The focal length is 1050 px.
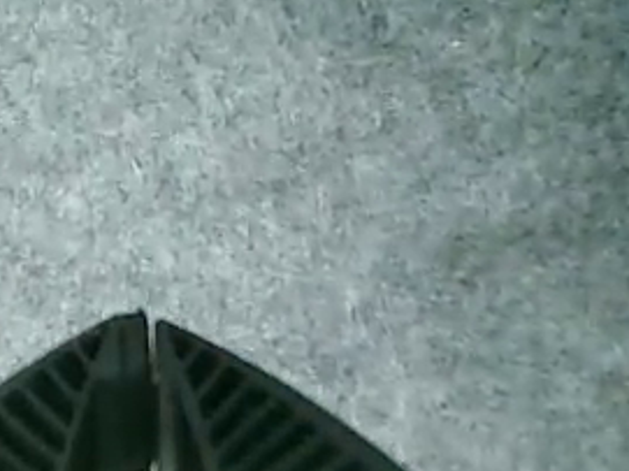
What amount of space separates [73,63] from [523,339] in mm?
115

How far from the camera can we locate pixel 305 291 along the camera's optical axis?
0.763ft

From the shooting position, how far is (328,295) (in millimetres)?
233

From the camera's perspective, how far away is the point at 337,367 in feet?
0.777

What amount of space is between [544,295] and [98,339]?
13.1 centimetres

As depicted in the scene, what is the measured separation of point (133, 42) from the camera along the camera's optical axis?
0.219 metres

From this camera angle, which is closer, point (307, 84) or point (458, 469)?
point (307, 84)

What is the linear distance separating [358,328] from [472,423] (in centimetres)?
3.3

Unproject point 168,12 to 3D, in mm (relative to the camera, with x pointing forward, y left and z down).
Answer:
(218, 31, -47)

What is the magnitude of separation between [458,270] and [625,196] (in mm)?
38

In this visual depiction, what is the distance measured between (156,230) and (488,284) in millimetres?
73

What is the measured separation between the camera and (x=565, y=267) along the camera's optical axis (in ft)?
0.764

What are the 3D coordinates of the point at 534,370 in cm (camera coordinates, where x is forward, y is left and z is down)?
(23.8, -4.8, 2.9)

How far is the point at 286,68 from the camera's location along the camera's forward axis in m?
0.221

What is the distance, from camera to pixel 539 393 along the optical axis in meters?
0.239

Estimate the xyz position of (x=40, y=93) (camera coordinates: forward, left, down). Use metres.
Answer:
(0.221, 0.059, -0.031)

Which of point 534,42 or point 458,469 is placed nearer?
point 534,42

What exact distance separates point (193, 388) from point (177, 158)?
0.373 ft

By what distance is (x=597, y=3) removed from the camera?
22.0 centimetres

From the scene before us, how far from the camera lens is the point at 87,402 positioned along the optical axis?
113 millimetres
